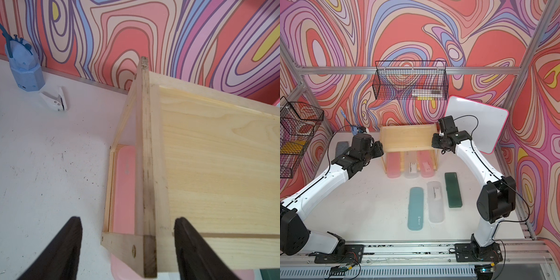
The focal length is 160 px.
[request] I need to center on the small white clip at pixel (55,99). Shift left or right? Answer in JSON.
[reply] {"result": "left"}
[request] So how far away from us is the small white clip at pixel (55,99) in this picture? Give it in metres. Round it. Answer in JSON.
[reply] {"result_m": 0.39}
